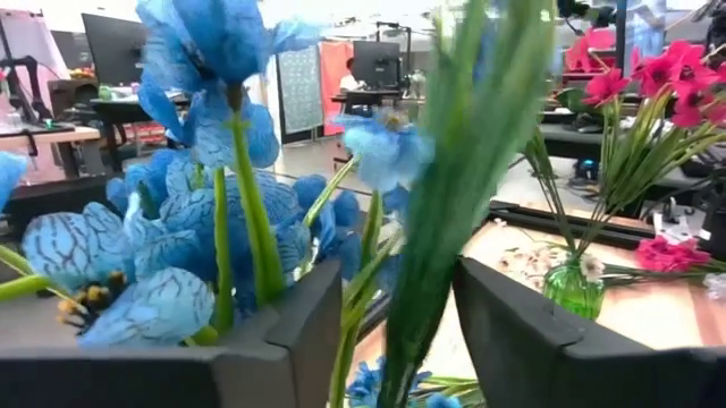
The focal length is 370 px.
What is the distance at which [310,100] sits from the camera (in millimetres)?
5822

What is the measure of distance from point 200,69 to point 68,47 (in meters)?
3.884

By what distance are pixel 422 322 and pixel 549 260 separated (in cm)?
51.2

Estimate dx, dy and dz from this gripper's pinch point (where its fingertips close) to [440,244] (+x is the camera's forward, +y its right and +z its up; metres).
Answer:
(-0.009, 0.010, 0.009)

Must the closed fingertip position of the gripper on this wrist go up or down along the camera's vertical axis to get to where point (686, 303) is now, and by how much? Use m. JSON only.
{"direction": "down", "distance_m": 0.108}

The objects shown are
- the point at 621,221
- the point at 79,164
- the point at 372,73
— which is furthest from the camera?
the point at 372,73

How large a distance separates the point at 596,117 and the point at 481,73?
1.122 meters

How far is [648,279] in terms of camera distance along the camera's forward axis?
0.534 meters

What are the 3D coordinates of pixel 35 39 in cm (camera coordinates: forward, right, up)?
(265.9, -241.4, 123.1)

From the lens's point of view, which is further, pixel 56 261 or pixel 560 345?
pixel 56 261

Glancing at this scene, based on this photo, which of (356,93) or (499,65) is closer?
(499,65)

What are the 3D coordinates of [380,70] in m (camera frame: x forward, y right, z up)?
(4.122, 0.161, 1.537)

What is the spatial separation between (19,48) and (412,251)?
366.9cm

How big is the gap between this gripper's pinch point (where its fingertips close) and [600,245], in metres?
0.672

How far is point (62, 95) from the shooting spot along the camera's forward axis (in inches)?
100.29

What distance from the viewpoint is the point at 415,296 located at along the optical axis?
10.5cm

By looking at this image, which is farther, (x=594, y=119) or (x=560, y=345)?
(x=594, y=119)

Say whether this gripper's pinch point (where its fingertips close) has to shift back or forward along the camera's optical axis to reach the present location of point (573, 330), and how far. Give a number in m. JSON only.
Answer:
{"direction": "back", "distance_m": 0.047}

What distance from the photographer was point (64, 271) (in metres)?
0.095

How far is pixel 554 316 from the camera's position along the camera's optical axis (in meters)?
0.068

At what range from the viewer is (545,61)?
0.087 meters

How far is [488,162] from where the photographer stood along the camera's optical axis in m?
0.094

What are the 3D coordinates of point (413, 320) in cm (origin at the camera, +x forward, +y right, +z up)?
(10.7, 1.4, -3.3)

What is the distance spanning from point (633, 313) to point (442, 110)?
514 mm

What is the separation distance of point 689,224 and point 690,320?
0.282m

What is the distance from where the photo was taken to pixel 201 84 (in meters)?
0.086

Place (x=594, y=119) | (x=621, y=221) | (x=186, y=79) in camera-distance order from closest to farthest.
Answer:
(x=186, y=79)
(x=621, y=221)
(x=594, y=119)
